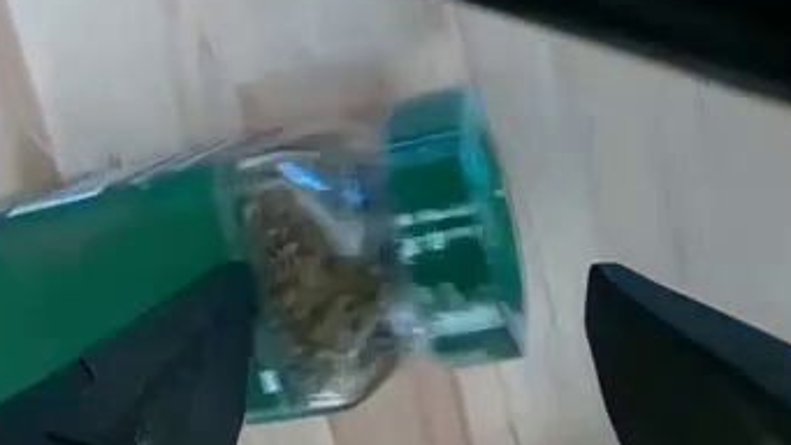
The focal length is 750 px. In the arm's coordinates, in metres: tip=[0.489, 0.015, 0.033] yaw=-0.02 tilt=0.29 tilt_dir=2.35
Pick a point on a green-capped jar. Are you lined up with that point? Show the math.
Green-capped jar: pixel (291, 290)
Going straight down, the gripper lands at: (430, 283)
Offset right in the picture ≈ -0.020 m
Offset up in the picture ≈ -0.001 m
Picture right, in the arm's axes = (cos(yaw), sin(yaw)) = (cos(-0.02), sin(-0.02)) = (1.000, -0.020)
Picture up, in the arm's axes = (-sin(yaw), cos(yaw)) = (0.020, 1.000)
Move = offset right * picture right + offset up * picture up = -0.020 * (1.000, -0.020) + (-0.001) * (0.020, 1.000) = (-0.020, -0.001) m
Goal = tip + move = (0.489, 0.015) + (-0.020, -0.001) = (0.469, 0.014) m
Length of the move = sqrt((-0.020)^2 + (-0.001)^2) = 0.02002 m
Lined up (within 0.02 m)? 0.02002 >= 0.02, so no
